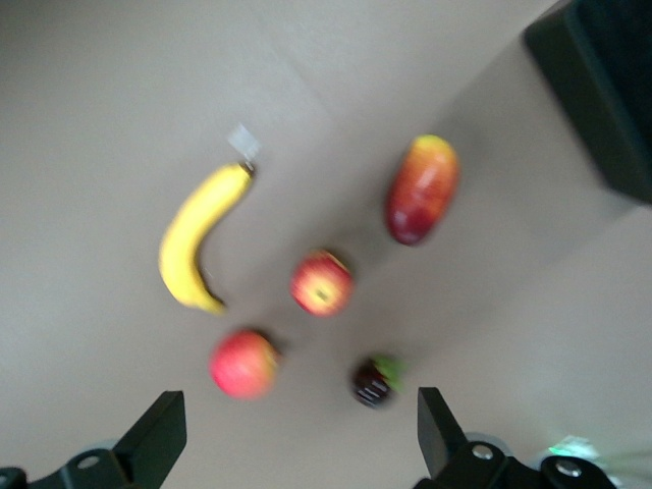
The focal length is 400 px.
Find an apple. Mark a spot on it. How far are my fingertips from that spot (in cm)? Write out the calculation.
Where the fingertips would meet: pixel (304, 398), depth ≈ 16.4 cm
Apple: pixel (322, 282), depth ≈ 43.0 cm
Forward = object depth − fingertip depth = 43.0 − 16.4 = 26.6 cm
Right of the fingertips ≈ 0.3 cm
Down from the fingertips ≈ -2.6 cm
Total distance = √(forward² + right² + down²) = √(26.6² + 0.3² + (-2.6)²) = 26.7 cm
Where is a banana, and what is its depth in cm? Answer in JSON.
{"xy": [225, 187], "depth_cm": 42.4}
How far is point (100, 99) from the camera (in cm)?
41.6
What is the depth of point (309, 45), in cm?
40.9
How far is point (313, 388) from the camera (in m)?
0.549
